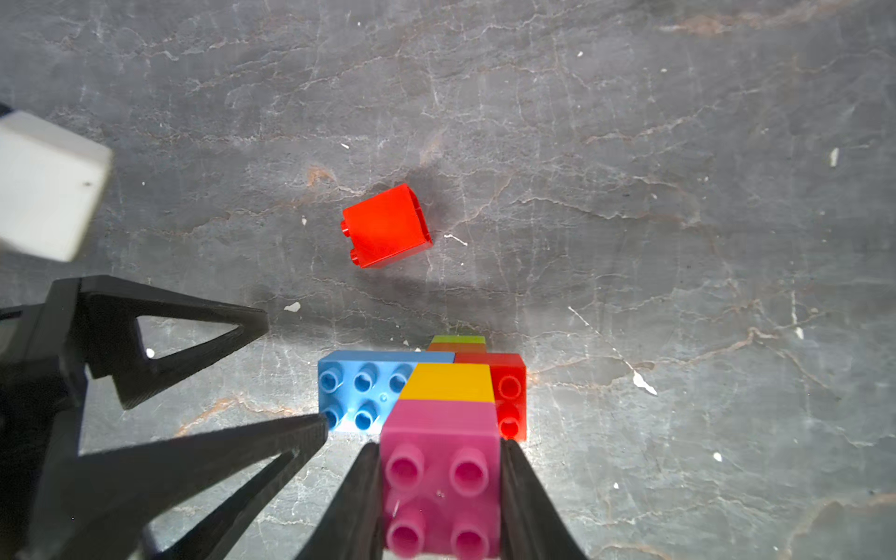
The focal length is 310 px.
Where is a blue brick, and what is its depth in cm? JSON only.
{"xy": [362, 378], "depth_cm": 14.4}
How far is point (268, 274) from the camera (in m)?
0.211
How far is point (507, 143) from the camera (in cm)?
19.0
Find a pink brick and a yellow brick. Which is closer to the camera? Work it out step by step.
Pink brick: pixel (440, 440), depth ≈ 8.0 cm
Yellow brick: pixel (440, 381), depth ≈ 11.3 cm
Comparison: 8.0 < 11.3
Closer to the camera: pink brick
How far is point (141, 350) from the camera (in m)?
0.163
